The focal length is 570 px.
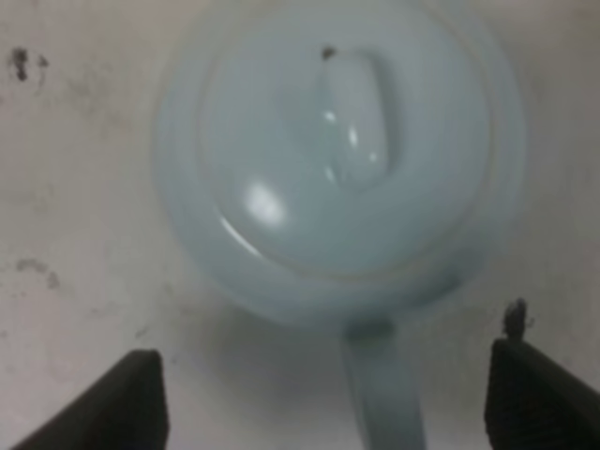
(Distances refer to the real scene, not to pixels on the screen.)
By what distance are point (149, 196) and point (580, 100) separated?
129 millimetres

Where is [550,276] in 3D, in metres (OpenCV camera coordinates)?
(0.073, 0.015, 0.169)

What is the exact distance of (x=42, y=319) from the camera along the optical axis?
0.163 meters

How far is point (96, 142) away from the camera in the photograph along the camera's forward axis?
163mm

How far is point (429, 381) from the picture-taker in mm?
166

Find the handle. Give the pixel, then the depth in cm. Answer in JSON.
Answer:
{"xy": [378, 403], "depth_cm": 16.6}

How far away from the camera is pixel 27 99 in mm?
163

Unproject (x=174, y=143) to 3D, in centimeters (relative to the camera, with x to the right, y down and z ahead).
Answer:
(-3.5, -2.2, 15.6)

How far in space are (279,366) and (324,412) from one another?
1.9 centimetres

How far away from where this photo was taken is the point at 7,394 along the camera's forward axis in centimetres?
16.2

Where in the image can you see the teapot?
(337, 169)

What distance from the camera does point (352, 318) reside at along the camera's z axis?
16.3 cm

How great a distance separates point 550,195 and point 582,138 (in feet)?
0.064

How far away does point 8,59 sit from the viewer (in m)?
0.162

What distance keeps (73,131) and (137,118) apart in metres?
0.018

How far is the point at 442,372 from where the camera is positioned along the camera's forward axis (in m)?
0.167
